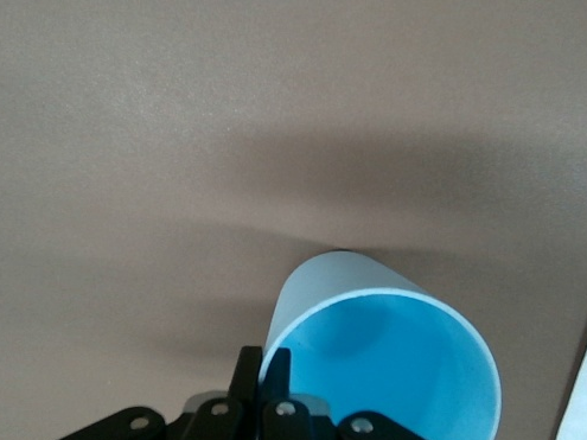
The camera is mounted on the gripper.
- Which object lies further away from the lens, the surface at (499, 122) or the surface at (453, 434)?
1: the surface at (499, 122) 2: the surface at (453, 434)
- 1
- What's the as-the-crow-flies distance from the surface at (499, 122) to the cup seen at (384, 363)?
1: 30 millimeters 2: 60 millimeters 3: 118 millimeters
- 3
- How far away does the cup seen at (384, 363) sit from the point where this was shot?
1: 59 millimeters 2: 384 millimeters 3: 110 millimeters 4: 205 millimeters
- 4
- is the surface at (553, 338) further away than 460 millimeters from cam
1: No 2: Yes
- 1
- What depth does the camera see the surface at (78, 85) at?
1: 201 millimeters 2: 794 millimeters 3: 400 millimeters
- 1
